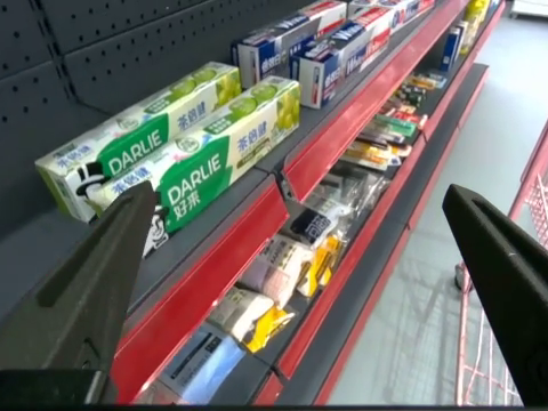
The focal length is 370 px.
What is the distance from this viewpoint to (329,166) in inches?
16.55

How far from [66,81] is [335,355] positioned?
0.927 m

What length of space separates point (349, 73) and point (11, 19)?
390 millimetres

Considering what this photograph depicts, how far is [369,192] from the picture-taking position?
3.033 ft

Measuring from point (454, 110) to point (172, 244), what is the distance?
6.390 feet

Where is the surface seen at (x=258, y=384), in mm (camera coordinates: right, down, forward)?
(-25, 299, 625)

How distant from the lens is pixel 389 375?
113.5 centimetres

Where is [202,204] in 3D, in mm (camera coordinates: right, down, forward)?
(-59, 0, 316)

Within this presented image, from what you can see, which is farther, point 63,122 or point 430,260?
point 430,260

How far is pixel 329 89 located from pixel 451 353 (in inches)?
42.49

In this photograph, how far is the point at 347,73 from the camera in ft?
1.563

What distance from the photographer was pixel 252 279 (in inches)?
28.38

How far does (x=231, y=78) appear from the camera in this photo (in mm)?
408

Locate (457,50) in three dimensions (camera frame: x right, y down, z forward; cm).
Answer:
(70.2, -59.2, 145.3)

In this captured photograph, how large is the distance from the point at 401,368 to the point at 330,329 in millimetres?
266

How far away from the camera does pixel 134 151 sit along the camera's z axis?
32.9cm

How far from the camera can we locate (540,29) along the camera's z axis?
3003 mm

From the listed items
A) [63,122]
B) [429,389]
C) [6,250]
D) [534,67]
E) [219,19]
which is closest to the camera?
[6,250]

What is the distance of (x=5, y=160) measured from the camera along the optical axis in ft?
1.317

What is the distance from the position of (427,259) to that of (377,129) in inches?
23.06

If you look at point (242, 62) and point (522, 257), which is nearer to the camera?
point (522, 257)

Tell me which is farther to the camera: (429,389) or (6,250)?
(429,389)

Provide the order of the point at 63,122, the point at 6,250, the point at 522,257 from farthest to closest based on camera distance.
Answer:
the point at 63,122 → the point at 6,250 → the point at 522,257
